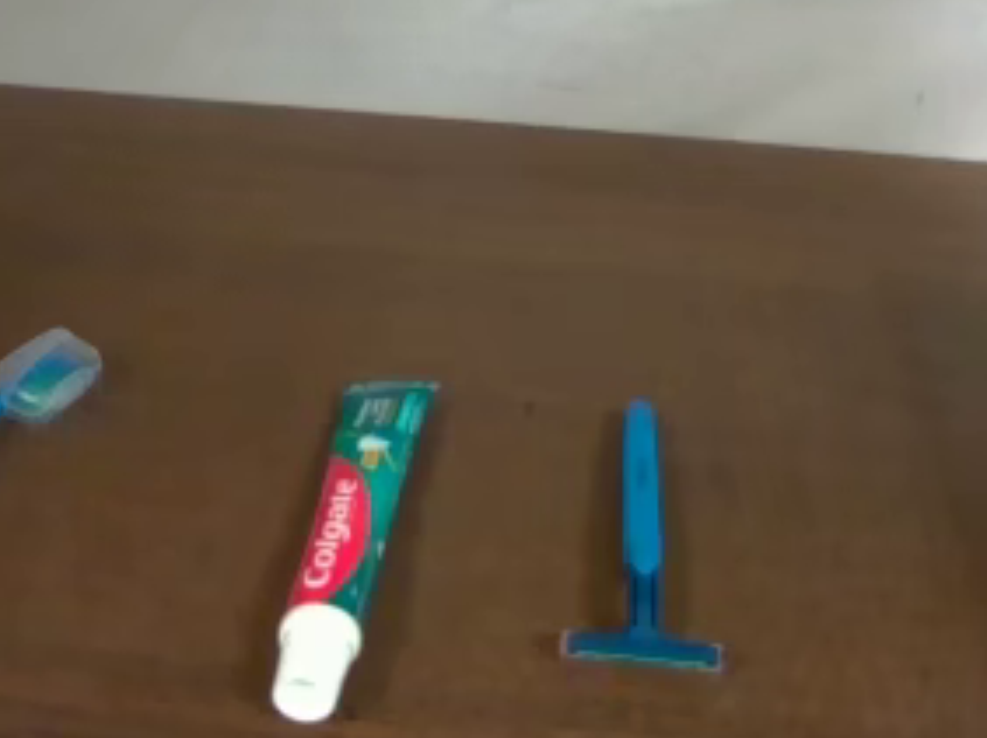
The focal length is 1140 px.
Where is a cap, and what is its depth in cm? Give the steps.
Pixel: (320, 638)
Edge pixels: (309, 723), (324, 605)
Size in the image = √((324 - 309)² + (723 - 605)²) = 119 px
Physical size ≈ 2.8 cm
Distance from the camera = focal length · physical size / size in the image = 1140 · 2.8 / 119 = 26.8 cm
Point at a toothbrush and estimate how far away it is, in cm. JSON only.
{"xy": [47, 372], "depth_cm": 39.1}
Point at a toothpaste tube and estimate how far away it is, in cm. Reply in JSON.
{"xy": [383, 407], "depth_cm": 38.0}
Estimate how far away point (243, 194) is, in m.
0.542
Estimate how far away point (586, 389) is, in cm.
41.9
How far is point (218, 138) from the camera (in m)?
0.597
